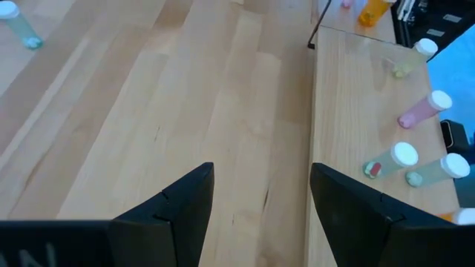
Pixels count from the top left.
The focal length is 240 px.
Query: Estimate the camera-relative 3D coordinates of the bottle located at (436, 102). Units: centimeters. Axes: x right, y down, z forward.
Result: 24.0, -4.1, 29.1
